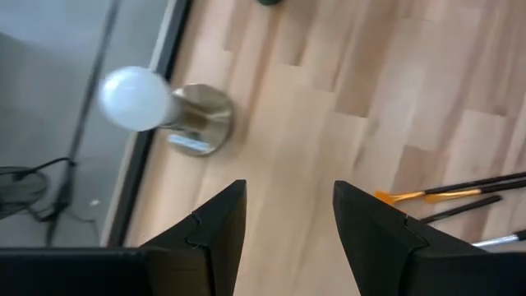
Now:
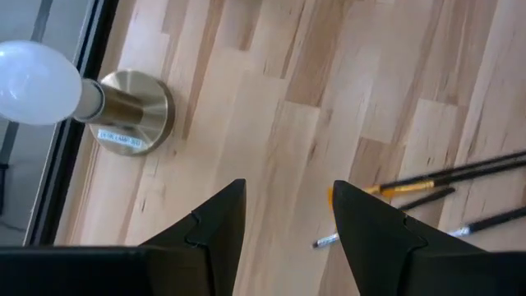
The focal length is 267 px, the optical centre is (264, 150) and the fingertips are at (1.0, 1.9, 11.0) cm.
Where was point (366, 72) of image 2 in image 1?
[411, 86]
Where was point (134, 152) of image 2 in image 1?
[198, 154]
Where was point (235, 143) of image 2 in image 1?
[287, 148]
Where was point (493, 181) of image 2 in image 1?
out of view
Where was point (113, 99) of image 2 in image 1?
[185, 108]
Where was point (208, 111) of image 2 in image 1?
[263, 119]
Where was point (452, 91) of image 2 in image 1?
[500, 103]
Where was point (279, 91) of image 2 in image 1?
[328, 103]
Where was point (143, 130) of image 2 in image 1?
[207, 135]
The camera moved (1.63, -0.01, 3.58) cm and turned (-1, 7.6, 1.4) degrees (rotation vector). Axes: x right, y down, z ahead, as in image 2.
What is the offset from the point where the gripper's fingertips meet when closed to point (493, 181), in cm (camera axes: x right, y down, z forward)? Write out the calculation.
Same point in image 1: out of view, so can't triangulate
Depth by eye ≈ 23.7 cm
Right of the camera ≈ 20.7 cm
Down from the camera ≈ 2.7 cm
From the fingertips = (right, down, depth) - fingertips = (20.7, 2.7, 23.7) - (1.0, 1.9, 11.0) = (19.7, 0.8, 12.7) cm
Would closing now pinch that exact spot? no
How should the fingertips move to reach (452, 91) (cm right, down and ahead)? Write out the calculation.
Same point in image 1: (500, 103)
Lens distortion: small
Without the rotation = (500, 103) rotated by (1, -7.6, -1.4) degrees = (443, 98)
Parallax in x = 443 - 452 = -9 px, too small to triangulate
Depth by eye ≈ 24.8 cm
Right of the camera ≈ 17.7 cm
Down from the camera ≈ -5.6 cm
From the fingertips = (right, down, depth) - fingertips = (17.7, -5.6, 24.8) - (1.0, 1.9, 11.0) = (16.7, -7.5, 13.8) cm
Would closing now pinch that exact spot? no
